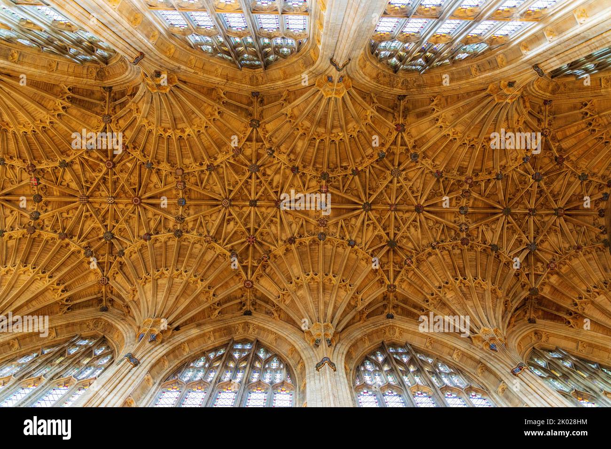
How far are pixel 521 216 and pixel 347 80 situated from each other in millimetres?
11180

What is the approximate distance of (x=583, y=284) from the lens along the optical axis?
59.0 ft

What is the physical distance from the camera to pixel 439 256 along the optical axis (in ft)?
62.4

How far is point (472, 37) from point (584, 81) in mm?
5825

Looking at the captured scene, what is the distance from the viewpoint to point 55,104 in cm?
1666

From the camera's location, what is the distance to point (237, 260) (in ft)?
61.9

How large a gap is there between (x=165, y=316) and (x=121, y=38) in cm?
1054

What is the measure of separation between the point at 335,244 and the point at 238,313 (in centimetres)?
570

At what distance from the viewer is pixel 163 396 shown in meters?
13.3

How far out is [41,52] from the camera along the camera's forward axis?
1467 centimetres

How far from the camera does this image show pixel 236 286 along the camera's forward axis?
60.7ft

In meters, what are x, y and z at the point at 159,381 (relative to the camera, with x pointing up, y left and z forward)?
(-5.57, 5.19, 13.85)

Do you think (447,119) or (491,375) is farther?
(447,119)

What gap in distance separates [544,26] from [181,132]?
567 inches

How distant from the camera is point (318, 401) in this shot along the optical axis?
11500 mm

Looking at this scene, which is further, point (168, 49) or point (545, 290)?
point (545, 290)

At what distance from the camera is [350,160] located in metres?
18.9

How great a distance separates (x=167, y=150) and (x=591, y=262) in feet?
68.1

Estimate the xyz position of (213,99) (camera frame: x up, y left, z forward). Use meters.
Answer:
(5.48, 4.06, 17.17)

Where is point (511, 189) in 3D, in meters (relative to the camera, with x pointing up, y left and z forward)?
(1.73, -10.21, 19.36)

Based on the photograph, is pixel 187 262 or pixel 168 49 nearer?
pixel 168 49
